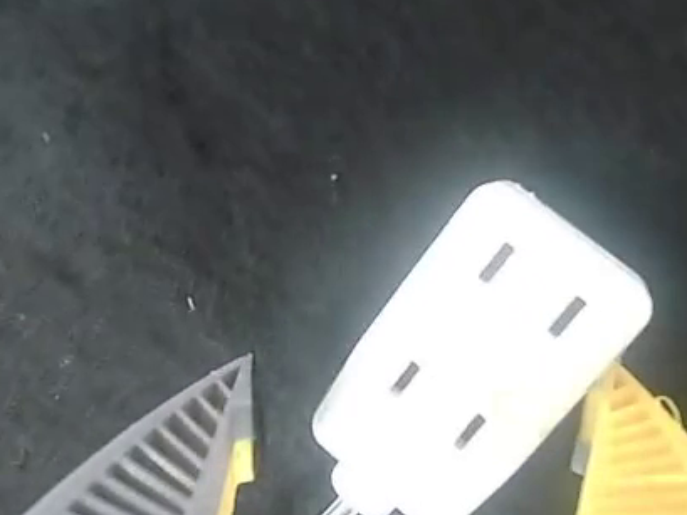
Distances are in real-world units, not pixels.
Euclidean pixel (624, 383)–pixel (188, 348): 7.0 cm
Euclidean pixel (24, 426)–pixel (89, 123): 5.6 cm
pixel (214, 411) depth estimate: 10.7 cm
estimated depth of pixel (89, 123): 12.2 cm
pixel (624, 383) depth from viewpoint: 11.6 cm
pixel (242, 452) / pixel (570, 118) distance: 6.9 cm
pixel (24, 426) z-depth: 13.6 cm
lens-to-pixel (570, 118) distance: 11.7 cm
